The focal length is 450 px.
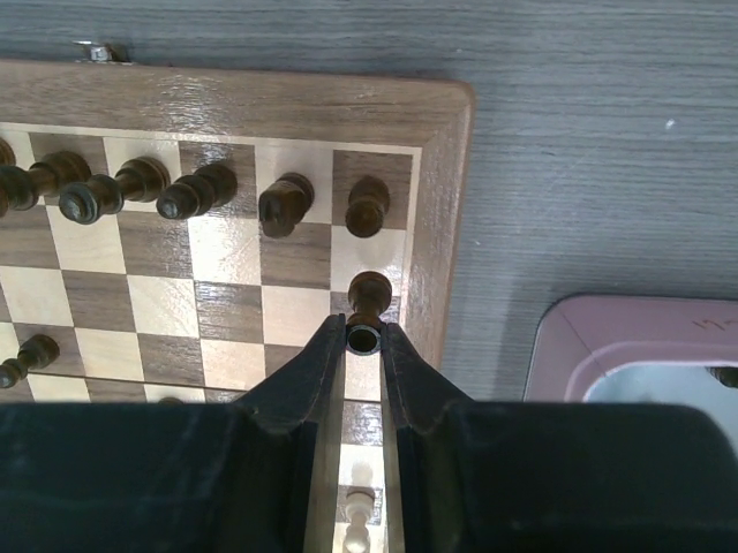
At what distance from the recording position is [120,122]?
0.571ft

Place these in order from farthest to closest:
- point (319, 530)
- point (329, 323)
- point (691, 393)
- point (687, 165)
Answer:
1. point (691, 393)
2. point (687, 165)
3. point (329, 323)
4. point (319, 530)

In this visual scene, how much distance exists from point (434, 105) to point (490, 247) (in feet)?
0.245

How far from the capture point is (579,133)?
189mm

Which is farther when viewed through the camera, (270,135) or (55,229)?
(55,229)

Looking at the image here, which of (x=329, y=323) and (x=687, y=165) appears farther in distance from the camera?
(x=687, y=165)

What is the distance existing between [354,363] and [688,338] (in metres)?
0.139

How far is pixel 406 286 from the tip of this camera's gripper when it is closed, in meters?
0.049

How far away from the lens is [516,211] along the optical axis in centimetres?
20.3

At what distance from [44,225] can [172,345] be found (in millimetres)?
75

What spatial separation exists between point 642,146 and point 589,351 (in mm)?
90

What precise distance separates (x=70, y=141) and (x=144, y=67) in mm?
44

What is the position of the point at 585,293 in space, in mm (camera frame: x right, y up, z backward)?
(103, -8, -217)

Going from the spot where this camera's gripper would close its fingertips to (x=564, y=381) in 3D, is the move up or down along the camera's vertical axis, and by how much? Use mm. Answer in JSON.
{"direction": "down", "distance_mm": 27}

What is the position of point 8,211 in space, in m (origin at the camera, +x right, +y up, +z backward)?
(-0.155, 0.028, -0.191)

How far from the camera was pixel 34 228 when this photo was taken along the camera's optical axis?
194 mm

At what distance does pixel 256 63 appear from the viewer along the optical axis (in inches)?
7.30

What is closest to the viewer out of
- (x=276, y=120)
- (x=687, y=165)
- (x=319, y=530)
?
(x=319, y=530)

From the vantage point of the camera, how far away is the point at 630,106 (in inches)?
7.21

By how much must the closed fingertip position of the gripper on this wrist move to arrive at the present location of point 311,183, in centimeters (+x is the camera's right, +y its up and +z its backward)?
(-2.0, 5.4, -3.0)

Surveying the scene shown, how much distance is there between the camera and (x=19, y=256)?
199mm

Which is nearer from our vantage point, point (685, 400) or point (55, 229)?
point (55, 229)

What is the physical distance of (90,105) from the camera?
172mm

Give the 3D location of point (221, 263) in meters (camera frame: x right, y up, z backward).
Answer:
(-0.064, 0.005, -0.195)

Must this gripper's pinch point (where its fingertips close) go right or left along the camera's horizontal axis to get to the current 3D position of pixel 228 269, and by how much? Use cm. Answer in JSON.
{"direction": "left", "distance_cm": 5.9}

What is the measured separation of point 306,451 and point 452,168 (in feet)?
0.456

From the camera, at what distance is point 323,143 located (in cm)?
17.3
